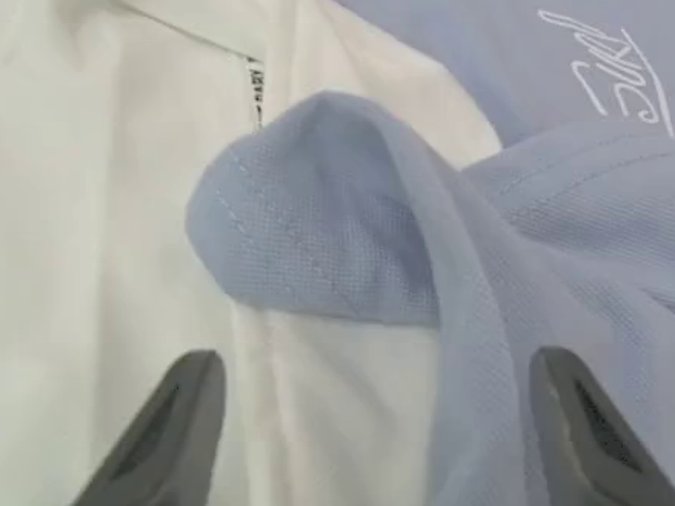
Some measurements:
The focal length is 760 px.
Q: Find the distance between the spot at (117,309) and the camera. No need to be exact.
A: 6 inches.
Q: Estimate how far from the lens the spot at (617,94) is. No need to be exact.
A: 10 inches.
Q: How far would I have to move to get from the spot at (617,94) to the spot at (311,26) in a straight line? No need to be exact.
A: 5 inches.
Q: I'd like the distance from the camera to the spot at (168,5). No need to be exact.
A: 8 inches.
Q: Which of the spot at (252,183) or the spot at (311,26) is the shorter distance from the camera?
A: The spot at (252,183).
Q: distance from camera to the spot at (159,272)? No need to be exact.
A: 6 inches.
